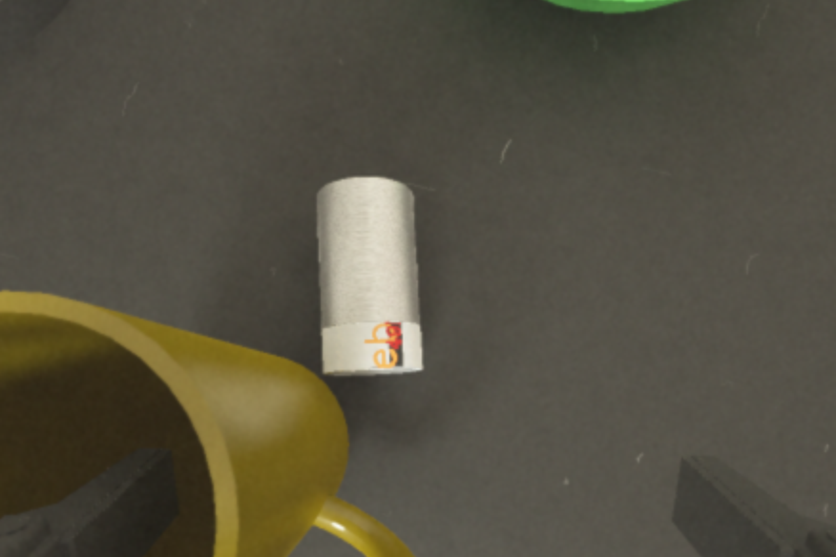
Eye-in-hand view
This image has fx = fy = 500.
Does the end effector need a leftward or rightward shift to align with the battery?
(a) left
(b) right
(a) left
Would the gripper still be short of the mug after advancing 5.5 centimeters in the direction it points?
(a) No
(b) Yes
(a) No
How far would my fingertips travel in a straight line to get to the surface at x=712, y=271?
(a) 41.4 centimeters
(b) 21.1 centimeters
(c) 15.1 centimeters
(d) 29.5 centimeters
(c) 15.1 centimeters
Relative to my gripper, is the mug on the left or the right?
(a) right
(b) left
(b) left
Of the surface at x=627, y=517 and the surface at x=189, y=41, which is nearer to your fingertips?
(a) the surface at x=627, y=517
(b) the surface at x=189, y=41
(a) the surface at x=627, y=517
How far is it, along the gripper's heading, from the fingertips to the battery?
(a) 4.2 centimeters
(b) 6.2 centimeters
(c) 9.2 centimeters
(b) 6.2 centimeters
